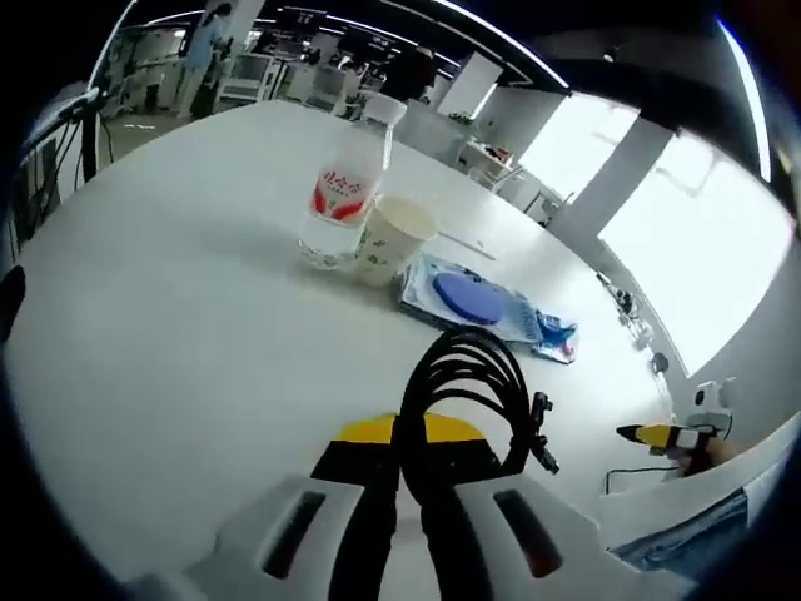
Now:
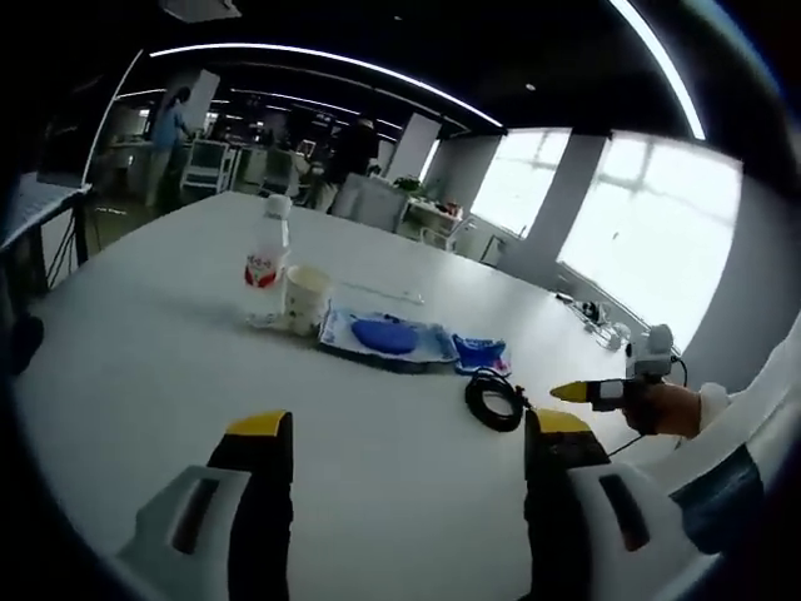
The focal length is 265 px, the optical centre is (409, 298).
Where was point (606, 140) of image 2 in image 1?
[673, 136]
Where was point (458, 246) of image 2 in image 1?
[503, 194]
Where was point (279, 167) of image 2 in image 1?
[327, 84]
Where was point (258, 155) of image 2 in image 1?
[304, 72]
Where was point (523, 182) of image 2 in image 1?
[579, 148]
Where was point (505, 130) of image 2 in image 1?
[569, 92]
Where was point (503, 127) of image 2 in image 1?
[569, 88]
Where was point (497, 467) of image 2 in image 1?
[561, 469]
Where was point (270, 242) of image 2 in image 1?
[364, 159]
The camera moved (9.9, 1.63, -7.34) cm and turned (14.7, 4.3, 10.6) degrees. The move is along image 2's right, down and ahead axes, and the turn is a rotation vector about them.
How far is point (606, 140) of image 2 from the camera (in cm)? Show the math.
Match in image 1: (673, 136)
Lens distortion: too large to triangulate
Depth: about 194.7 cm
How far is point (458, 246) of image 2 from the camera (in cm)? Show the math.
Match in image 1: (503, 194)
Lens distortion: too large to triangulate
Depth: about 349.5 cm
